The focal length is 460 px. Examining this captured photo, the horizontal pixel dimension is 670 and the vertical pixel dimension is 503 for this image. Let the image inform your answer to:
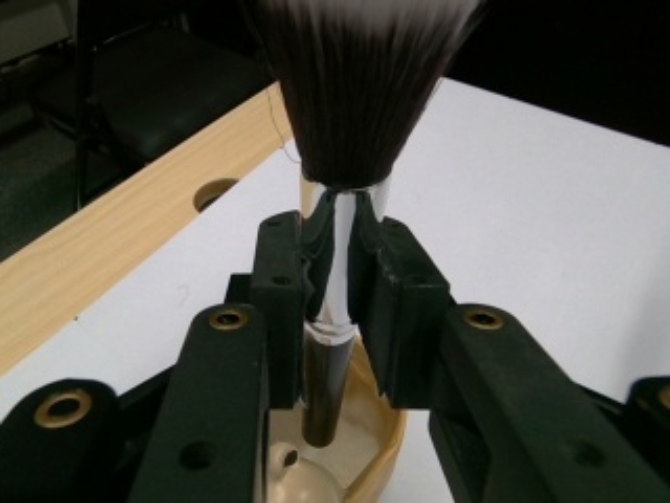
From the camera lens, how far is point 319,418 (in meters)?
0.13

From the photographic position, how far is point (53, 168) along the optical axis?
1302mm

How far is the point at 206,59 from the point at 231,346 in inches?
37.53

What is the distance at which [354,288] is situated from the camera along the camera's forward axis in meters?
0.10

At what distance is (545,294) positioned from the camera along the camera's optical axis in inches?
11.55

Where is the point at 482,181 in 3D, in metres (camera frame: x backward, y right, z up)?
(-0.363, 0.114, 0.055)

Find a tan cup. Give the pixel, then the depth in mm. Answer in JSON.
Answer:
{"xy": [384, 451], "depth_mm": 149}

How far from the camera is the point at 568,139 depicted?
407 millimetres

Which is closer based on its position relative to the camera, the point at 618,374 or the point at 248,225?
the point at 618,374

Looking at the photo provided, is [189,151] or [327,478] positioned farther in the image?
[189,151]

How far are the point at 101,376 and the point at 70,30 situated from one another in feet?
4.90

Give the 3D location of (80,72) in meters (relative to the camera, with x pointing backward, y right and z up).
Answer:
(-0.630, -0.370, 0.261)

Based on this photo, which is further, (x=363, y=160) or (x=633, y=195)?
(x=633, y=195)

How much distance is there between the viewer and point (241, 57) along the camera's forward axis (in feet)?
3.00

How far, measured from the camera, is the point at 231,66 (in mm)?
885

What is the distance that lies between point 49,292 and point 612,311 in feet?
1.20

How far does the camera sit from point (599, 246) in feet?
1.06

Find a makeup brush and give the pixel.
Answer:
[363, 84]

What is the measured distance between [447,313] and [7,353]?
0.30 meters
